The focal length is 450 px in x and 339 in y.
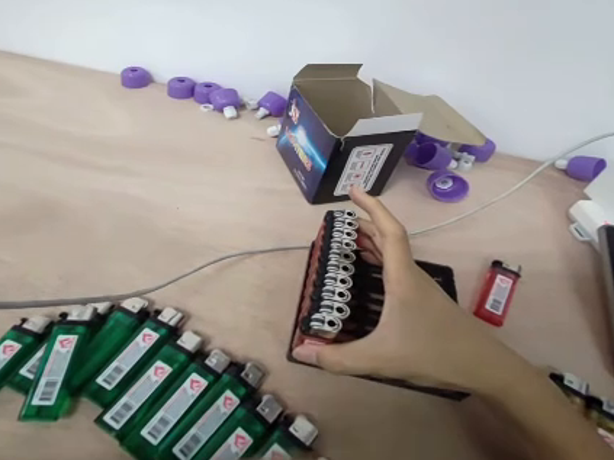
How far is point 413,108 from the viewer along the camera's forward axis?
18.19 inches

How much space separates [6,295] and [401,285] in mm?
286

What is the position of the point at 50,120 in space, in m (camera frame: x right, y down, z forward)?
(-0.302, -0.163, 0.481)

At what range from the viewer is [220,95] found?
534 mm

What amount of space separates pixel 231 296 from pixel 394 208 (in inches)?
8.30

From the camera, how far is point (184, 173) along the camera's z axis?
46.0 centimetres

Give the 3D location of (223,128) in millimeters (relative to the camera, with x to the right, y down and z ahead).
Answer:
(-103, -161, 526)

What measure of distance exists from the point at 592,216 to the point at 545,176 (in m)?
0.095

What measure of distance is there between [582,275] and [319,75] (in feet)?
1.122

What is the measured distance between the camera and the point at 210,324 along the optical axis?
36.9cm

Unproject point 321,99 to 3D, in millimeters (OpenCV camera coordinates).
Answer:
(16, -175, 440)

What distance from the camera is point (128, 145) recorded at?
1.548ft

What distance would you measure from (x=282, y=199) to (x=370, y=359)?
0.212m

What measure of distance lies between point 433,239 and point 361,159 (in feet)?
0.424

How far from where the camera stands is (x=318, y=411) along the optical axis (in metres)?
0.364

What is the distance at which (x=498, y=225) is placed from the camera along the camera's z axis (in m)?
0.496

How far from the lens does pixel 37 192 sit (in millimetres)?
411

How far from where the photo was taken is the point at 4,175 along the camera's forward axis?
0.414 metres
